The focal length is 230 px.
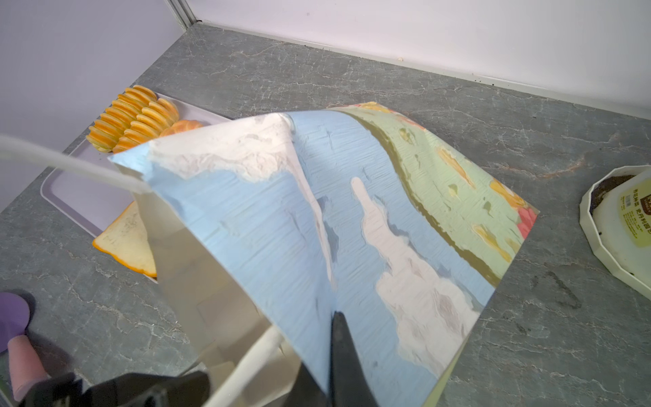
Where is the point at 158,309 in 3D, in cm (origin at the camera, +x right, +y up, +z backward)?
(-23.7, -15.0, -31.9)

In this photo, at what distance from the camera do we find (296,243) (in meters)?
0.083

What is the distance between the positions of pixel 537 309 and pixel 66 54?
90.5cm

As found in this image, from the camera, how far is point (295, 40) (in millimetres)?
533

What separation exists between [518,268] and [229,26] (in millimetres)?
768

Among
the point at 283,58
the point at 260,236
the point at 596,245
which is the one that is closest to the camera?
the point at 260,236

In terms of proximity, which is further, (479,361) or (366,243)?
(479,361)

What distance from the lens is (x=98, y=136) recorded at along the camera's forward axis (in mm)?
430

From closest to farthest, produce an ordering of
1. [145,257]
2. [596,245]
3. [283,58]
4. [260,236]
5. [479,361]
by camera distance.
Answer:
[260,236] → [479,361] → [596,245] → [145,257] → [283,58]

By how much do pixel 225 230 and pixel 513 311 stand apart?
33.2 centimetres

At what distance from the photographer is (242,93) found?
0.481m

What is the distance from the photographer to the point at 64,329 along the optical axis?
12.80 inches

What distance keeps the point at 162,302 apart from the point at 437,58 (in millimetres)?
598

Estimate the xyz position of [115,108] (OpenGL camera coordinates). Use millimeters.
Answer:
(-421, 160, -452)

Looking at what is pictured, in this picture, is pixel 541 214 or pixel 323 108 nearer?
pixel 541 214

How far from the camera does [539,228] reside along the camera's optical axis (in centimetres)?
29.8

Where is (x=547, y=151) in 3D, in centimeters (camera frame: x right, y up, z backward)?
(32.4, 6.0, -34.0)

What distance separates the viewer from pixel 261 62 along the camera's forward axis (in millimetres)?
516

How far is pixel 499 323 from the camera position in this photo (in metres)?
0.262

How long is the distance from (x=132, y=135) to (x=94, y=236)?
17.1cm

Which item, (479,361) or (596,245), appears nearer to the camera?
(479,361)

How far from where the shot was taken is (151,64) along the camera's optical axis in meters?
0.602

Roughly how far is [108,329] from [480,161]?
58.0cm
